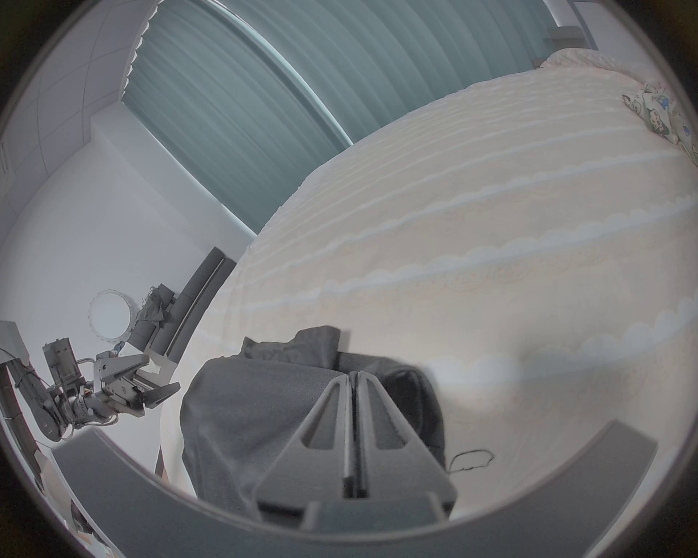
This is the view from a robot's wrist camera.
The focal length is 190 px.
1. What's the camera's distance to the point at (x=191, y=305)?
The camera is 145.0 cm from the point at (x=191, y=305).
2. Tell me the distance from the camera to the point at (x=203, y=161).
Around 142.0 cm.
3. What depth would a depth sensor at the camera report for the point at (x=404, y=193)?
Close to 23.3 cm.
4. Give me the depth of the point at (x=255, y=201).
177.6 cm or so.
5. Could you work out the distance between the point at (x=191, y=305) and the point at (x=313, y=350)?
It's about 197.8 cm.
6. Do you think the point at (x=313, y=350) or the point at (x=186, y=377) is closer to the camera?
That's the point at (x=313, y=350).
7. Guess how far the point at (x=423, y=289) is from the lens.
Estimated at 13.0 cm.
